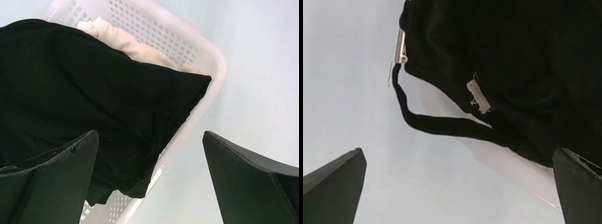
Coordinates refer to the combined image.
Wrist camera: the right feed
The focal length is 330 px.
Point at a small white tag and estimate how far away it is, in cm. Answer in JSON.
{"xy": [477, 95], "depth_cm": 22.9}
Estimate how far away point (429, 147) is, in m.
0.33
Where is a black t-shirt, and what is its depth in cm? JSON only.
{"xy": [593, 24], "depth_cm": 18.8}
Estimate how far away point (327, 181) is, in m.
0.11
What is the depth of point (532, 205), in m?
0.32
